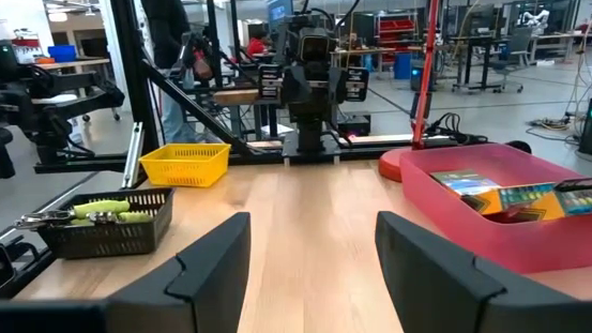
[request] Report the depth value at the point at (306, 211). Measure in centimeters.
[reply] Estimated at 54.1 centimeters.
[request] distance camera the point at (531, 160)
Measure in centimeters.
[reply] 53.4 centimeters from the camera.
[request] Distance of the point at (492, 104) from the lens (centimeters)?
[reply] The camera is 508.0 centimeters from the point at (492, 104).
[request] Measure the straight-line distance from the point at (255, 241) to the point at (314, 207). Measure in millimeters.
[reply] The distance is about 128 millimeters.
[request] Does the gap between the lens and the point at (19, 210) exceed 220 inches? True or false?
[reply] False
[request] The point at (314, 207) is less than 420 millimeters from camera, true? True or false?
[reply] False
